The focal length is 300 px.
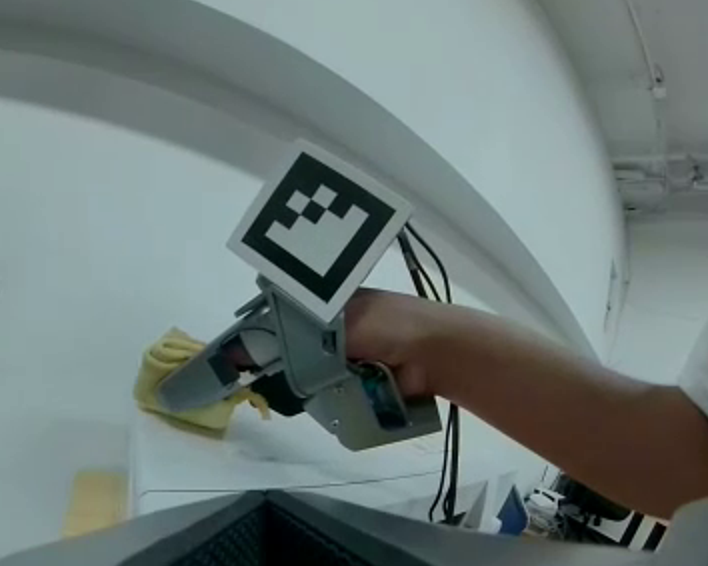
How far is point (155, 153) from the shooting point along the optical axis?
16.99 inches

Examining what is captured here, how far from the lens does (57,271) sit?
0.325 meters

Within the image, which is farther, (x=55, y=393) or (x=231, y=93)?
(x=231, y=93)

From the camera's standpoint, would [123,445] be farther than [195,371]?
Yes

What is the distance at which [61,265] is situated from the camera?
329 mm

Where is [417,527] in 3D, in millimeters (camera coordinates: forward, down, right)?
(74, 69, 24)

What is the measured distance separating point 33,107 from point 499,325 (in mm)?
670

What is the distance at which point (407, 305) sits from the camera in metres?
0.178

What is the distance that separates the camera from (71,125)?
33.9 centimetres

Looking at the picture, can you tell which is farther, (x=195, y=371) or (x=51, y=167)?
(x=51, y=167)

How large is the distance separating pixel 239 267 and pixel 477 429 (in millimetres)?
1175

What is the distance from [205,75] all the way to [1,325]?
565 millimetres

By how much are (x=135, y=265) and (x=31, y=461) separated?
405 millimetres

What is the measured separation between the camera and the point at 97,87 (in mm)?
363

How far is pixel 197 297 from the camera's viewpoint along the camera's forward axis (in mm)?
476

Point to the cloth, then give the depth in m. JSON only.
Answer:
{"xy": [153, 367], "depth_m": 0.162}

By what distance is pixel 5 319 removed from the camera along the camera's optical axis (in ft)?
0.857

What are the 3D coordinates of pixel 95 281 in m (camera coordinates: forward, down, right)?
(0.364, -0.023, -0.398)
